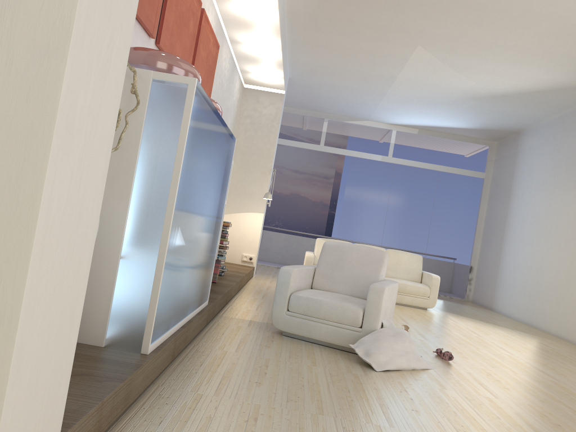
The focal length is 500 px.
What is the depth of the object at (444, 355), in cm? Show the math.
Opposite edges: (435, 350), (453, 359)
Actual size ~ 18.0 cm
Size in the image = sqrt((453 - 435)**2 + (359 - 350)**2) = 20 px
Depth = focal length * actual size / size in the image = 500 * 18.0 / 20 = 450.0 cm
